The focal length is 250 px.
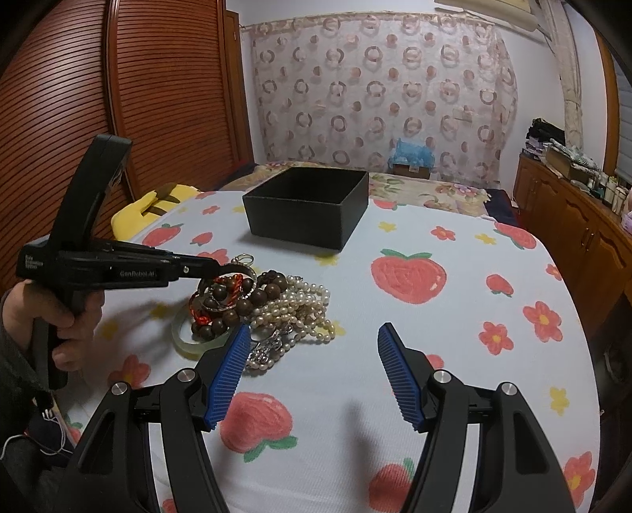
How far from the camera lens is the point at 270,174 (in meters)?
1.341

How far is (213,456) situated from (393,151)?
2.211 metres

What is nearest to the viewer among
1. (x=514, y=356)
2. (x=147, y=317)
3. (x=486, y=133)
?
(x=514, y=356)

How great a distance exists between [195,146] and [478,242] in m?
1.222

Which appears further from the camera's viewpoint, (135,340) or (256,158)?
(256,158)

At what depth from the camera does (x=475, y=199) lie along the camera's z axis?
1.065 metres

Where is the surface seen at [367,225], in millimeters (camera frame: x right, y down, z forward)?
(68, -41, 319)

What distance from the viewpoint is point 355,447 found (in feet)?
0.369

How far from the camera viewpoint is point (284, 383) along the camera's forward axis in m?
0.154

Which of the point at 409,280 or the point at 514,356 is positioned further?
the point at 409,280

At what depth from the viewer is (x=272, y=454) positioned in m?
0.111

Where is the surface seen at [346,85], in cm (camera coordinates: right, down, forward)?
(25.6, -145.0, 168.3)

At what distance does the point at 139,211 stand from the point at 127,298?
0.507 metres

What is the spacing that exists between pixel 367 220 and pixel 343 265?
10.6 centimetres

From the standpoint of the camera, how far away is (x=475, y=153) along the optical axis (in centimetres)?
158.6

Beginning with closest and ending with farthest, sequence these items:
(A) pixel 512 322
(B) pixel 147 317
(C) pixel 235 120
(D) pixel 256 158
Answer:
1. (A) pixel 512 322
2. (B) pixel 147 317
3. (C) pixel 235 120
4. (D) pixel 256 158

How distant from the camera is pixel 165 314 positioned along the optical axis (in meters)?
0.212

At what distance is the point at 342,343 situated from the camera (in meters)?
0.178

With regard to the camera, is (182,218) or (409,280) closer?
(409,280)

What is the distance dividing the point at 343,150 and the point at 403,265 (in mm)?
2046

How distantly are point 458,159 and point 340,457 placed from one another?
86.18 inches

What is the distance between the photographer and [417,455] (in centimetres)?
10.1

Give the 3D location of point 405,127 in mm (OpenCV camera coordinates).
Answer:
(746, -1090, 1755)
